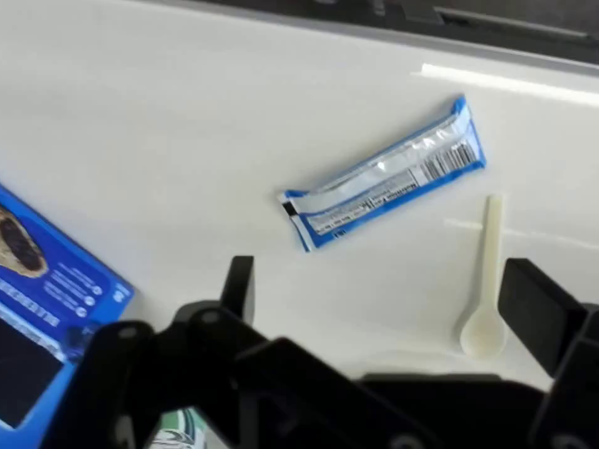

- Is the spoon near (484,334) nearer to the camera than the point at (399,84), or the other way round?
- The point at (399,84).
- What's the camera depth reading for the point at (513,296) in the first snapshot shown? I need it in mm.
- About 154 mm.
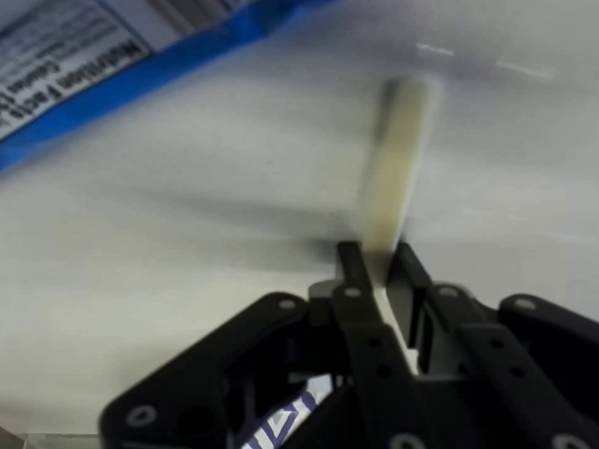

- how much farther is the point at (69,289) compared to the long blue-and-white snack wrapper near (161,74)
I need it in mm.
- About 94 mm.
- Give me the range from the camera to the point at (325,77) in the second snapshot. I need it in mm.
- About 111 mm.
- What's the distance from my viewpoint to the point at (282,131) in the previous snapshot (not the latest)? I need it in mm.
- About 297 mm.
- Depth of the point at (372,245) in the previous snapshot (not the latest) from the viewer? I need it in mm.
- About 339 mm.
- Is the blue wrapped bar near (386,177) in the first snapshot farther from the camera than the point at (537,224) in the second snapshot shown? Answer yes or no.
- Yes.
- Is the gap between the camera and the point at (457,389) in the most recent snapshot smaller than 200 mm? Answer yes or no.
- Yes.
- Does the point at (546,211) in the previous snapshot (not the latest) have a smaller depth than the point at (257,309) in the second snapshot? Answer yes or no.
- No.
